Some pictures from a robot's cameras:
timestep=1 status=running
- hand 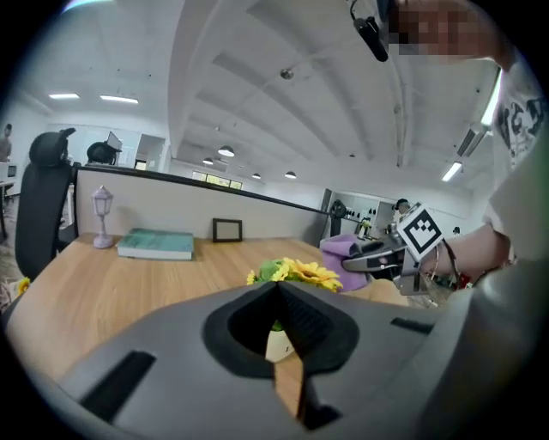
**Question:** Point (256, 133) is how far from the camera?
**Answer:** 4.39 m

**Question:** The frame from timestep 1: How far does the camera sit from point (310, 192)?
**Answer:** 6.02 m

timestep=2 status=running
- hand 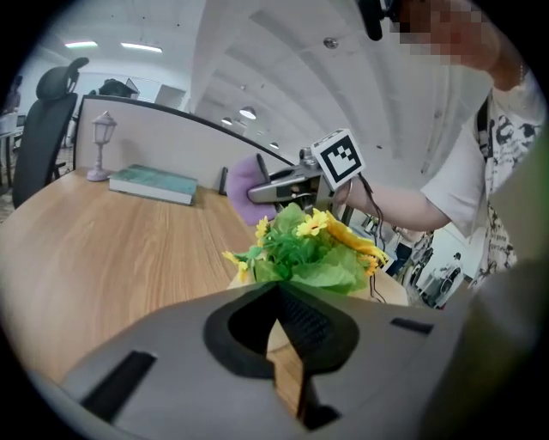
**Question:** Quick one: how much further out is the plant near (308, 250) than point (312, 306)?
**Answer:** 0.06 m

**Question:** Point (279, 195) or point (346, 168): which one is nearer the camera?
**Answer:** Point (346, 168)

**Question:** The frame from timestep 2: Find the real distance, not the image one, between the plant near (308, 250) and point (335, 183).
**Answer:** 0.11 m

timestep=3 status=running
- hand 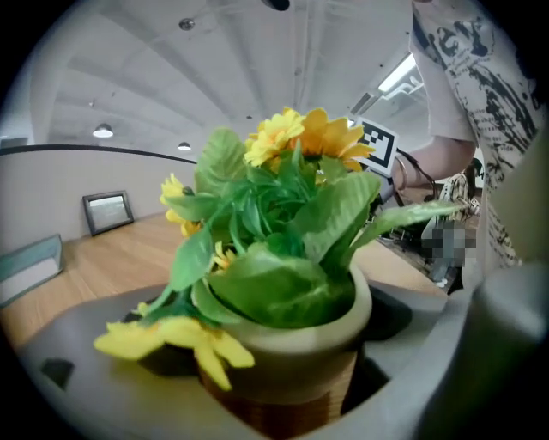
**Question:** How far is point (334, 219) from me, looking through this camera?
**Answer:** 0.08 m

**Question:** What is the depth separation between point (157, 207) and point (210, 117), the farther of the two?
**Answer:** 3.44 m

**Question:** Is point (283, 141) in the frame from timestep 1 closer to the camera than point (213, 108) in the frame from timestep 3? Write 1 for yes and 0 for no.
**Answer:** 0

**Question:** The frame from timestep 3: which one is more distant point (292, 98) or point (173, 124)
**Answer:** Point (173, 124)

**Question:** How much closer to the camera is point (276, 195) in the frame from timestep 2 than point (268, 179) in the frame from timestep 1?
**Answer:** 6.26 m

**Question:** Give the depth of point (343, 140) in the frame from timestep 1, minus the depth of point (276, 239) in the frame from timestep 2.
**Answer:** 3.60 m

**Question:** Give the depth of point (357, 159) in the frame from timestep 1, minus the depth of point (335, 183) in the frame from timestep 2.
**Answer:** 4.41 m

